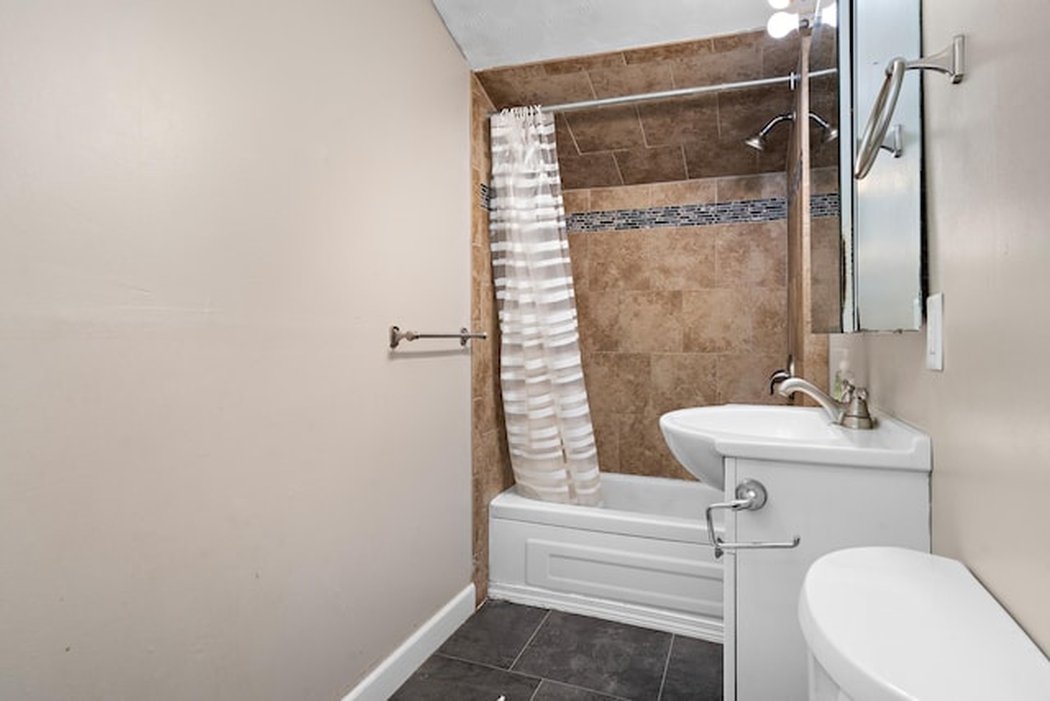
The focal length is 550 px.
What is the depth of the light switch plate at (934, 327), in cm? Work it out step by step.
Endpoints: (934, 293), (934, 371)
True size: about 14.2 cm
Apparent size = 371 - 293 = 78 px
Distance from the camera = focal length * true size / apparent size = 550 * 14.2 / 78 = 100.1 cm
